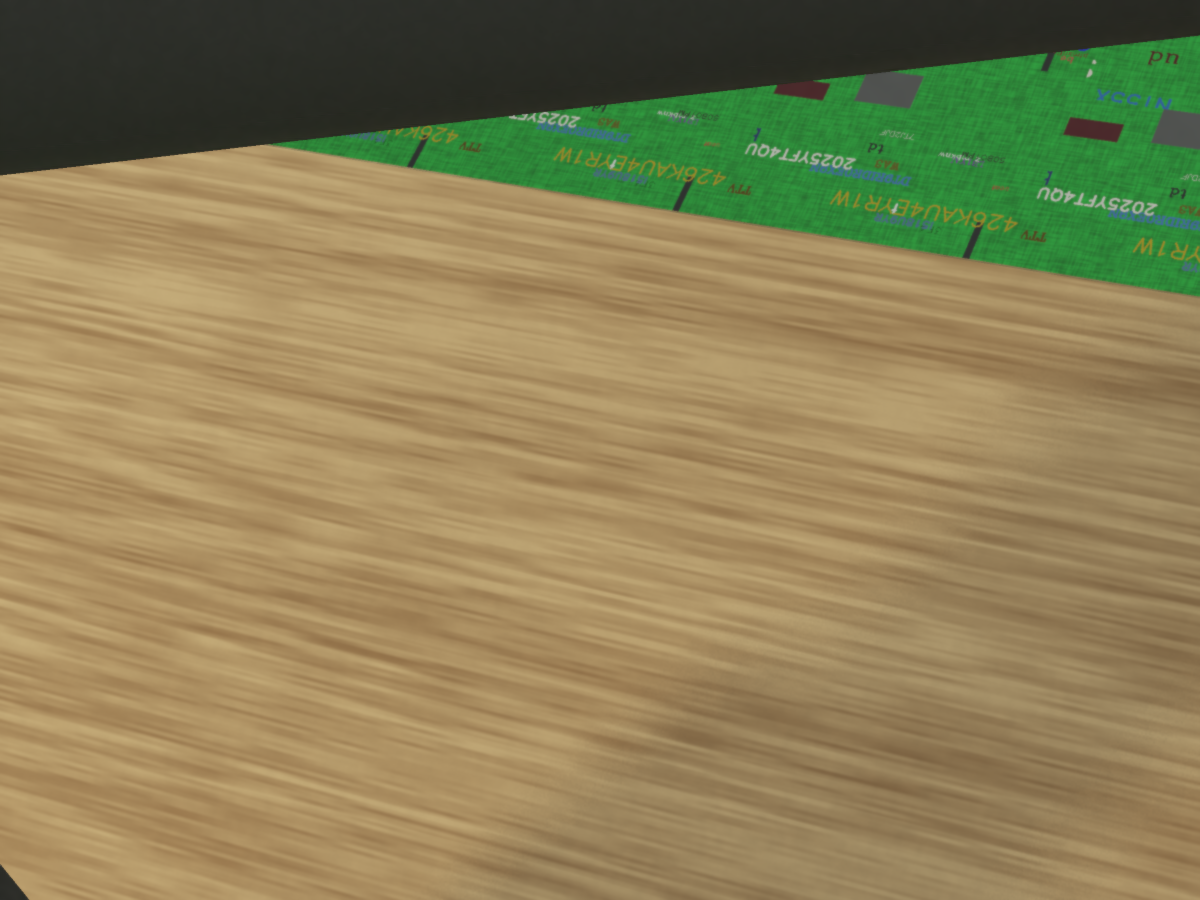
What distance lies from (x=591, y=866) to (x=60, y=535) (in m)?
0.200

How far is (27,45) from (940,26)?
0.362ft

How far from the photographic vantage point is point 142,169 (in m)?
0.912

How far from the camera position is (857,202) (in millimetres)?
1891

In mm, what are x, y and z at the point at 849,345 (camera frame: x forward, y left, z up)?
(801, -67, 28)

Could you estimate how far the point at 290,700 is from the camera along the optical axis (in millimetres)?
784

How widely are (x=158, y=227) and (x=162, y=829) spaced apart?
0.208 m

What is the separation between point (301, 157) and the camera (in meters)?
0.897

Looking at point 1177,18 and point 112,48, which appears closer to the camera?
point 112,48

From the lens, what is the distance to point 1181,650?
721mm

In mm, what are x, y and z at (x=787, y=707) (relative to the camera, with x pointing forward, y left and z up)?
(742, -47, -64)

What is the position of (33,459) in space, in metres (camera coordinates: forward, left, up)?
(0.857, 0.163, -0.003)

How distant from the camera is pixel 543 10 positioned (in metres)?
0.332

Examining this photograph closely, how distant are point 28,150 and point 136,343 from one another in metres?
0.546

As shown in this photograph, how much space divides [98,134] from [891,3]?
9.4cm

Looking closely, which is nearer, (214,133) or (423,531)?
(214,133)

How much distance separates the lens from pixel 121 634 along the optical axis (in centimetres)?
81.2

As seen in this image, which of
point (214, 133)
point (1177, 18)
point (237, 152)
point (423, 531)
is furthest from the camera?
point (237, 152)

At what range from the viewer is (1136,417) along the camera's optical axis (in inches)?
30.04

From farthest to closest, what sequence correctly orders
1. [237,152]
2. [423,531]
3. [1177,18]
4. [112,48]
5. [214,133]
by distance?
1. [237,152]
2. [423,531]
3. [1177,18]
4. [214,133]
5. [112,48]

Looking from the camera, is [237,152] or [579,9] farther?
[237,152]

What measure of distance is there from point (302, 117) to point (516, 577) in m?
0.454

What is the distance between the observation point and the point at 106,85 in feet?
1.058
